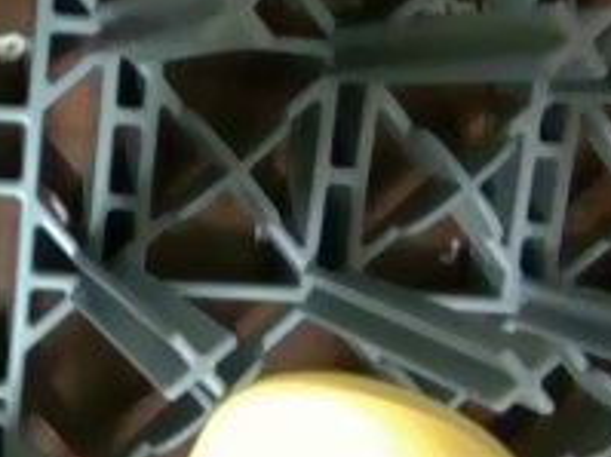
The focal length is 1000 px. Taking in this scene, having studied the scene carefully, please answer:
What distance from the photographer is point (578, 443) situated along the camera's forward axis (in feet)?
0.868

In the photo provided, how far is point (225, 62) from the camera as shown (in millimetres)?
225

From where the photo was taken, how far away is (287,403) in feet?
0.456

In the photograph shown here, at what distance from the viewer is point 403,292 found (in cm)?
22.1

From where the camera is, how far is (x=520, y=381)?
165 mm

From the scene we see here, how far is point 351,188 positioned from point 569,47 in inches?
3.19

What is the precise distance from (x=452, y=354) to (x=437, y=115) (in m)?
0.078

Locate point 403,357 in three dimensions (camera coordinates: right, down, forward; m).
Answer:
(0.017, 0.024, 0.197)

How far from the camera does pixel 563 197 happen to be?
0.836 ft

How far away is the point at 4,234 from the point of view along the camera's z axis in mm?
214

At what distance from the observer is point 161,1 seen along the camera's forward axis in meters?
0.171

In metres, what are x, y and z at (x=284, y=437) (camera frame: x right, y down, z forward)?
(-0.003, 0.029, 0.142)

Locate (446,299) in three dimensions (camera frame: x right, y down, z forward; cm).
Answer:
(3.1, 1.7, 24.9)

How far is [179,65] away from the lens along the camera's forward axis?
0.222 m

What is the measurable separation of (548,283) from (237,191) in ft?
0.257
